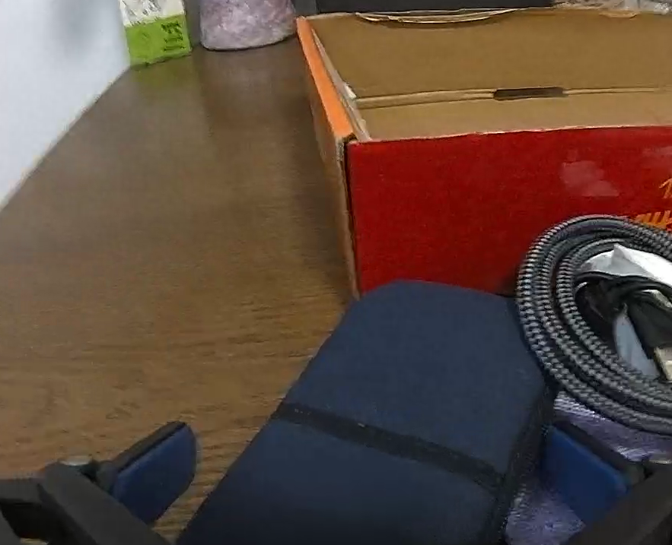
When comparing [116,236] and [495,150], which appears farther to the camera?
[116,236]

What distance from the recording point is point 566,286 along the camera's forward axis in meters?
0.163

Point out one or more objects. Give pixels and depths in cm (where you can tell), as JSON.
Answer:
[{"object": "coiled braided cable", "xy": [641, 326]}, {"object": "navy zip case", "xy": [405, 425], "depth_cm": 13.6}, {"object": "bench", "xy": [131, 250], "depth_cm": 27.4}, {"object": "open red cardboard box", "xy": [527, 182], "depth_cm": 18.6}]

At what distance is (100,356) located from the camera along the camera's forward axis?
21.3 cm

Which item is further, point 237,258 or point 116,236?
point 116,236

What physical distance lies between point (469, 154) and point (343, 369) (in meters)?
0.080

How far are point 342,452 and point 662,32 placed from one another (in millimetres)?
429

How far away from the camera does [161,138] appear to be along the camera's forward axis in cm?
39.5

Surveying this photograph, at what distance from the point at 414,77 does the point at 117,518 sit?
37.4 centimetres

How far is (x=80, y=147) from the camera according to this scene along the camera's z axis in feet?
1.342

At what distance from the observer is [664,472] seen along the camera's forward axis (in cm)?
8.5

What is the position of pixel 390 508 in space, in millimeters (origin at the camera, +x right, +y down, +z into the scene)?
(12, 53, 119)

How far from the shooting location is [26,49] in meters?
0.684

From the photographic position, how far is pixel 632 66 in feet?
1.287

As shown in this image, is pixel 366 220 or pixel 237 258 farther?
pixel 237 258

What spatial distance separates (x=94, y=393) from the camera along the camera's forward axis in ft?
0.646

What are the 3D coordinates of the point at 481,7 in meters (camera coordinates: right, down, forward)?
(0.157, -0.295, 0.565)
